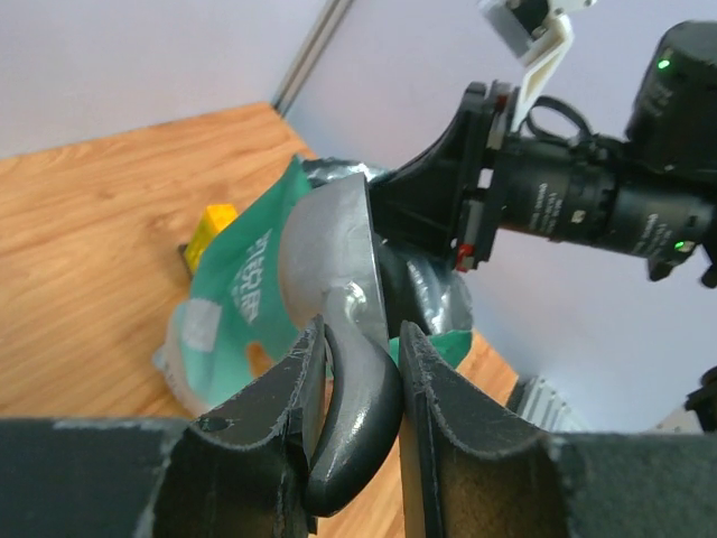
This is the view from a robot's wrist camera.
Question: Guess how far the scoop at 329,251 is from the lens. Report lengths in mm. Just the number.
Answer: 183

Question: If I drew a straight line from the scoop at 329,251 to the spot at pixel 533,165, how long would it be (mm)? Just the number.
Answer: 141

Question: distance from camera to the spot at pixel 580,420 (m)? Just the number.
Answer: 0.911

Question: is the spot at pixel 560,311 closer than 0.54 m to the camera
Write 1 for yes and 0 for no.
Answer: 0

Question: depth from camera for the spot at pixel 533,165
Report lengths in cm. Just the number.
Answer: 26.1

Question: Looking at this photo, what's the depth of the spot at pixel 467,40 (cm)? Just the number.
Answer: 74.4

